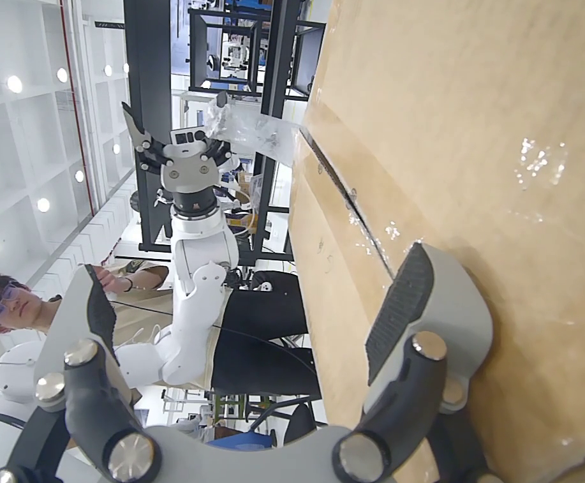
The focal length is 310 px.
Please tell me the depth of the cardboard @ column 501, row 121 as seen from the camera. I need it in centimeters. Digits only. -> 8.7
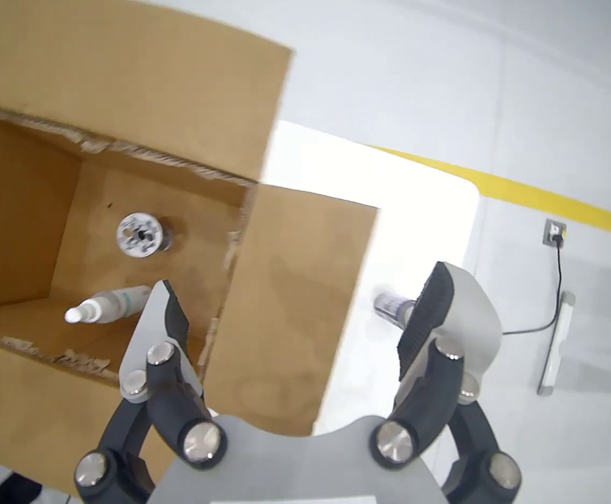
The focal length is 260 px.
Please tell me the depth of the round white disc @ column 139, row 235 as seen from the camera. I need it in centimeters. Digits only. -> 34.6
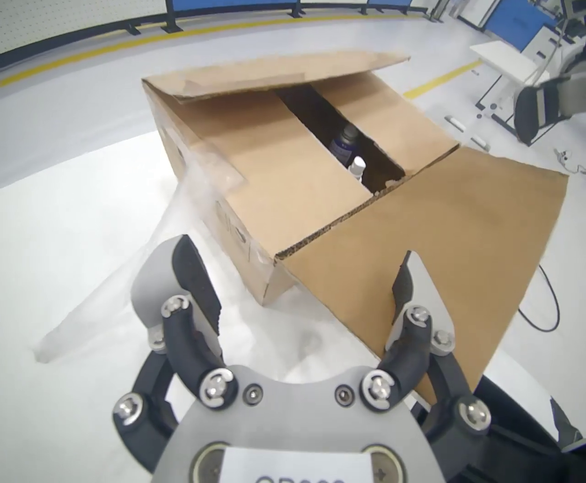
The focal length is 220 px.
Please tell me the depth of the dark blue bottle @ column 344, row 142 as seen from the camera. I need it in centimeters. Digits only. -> 33.4
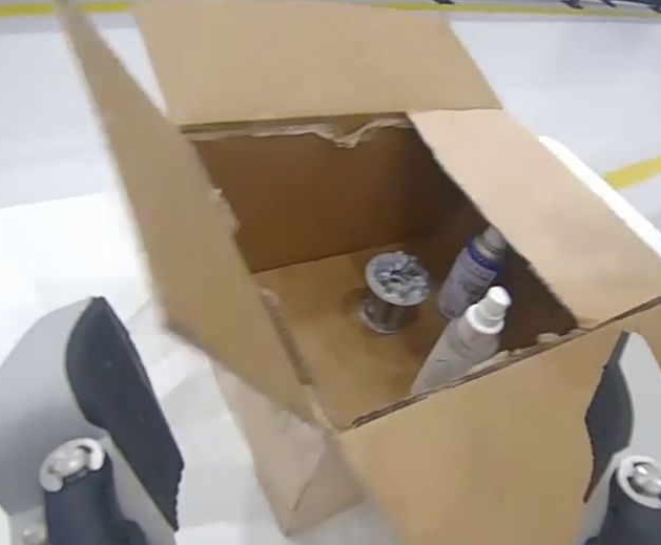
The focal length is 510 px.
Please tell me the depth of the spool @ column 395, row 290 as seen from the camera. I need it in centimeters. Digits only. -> 42.0
